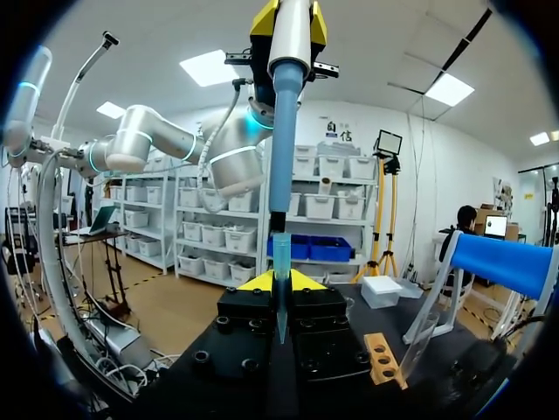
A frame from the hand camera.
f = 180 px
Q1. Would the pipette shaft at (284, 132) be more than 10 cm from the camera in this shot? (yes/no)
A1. no

